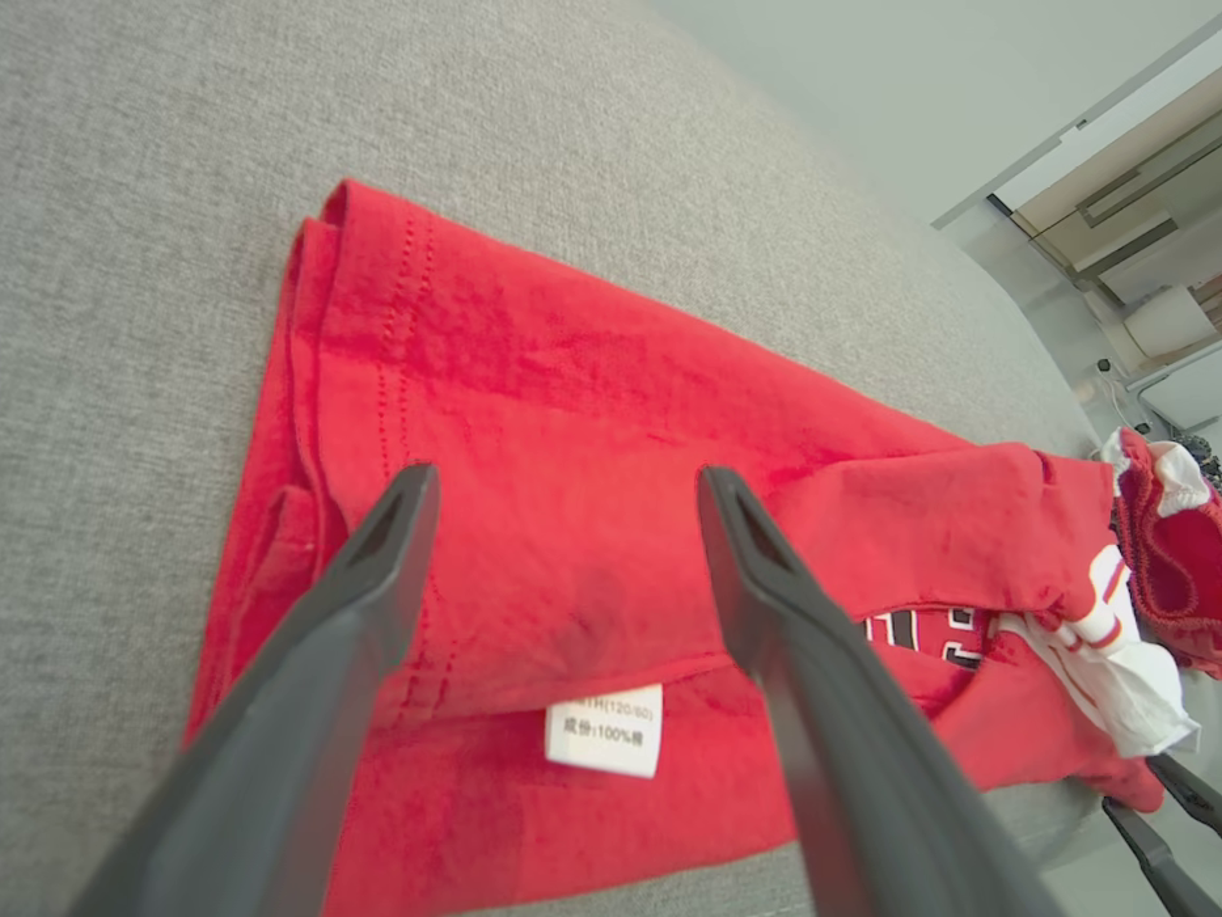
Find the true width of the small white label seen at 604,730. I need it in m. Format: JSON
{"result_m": 0.014}

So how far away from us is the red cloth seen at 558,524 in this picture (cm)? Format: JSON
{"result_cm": 13.1}

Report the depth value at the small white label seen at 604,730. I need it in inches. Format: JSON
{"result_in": 4.8}

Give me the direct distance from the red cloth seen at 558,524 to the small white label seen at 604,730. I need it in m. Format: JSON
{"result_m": 0.041}

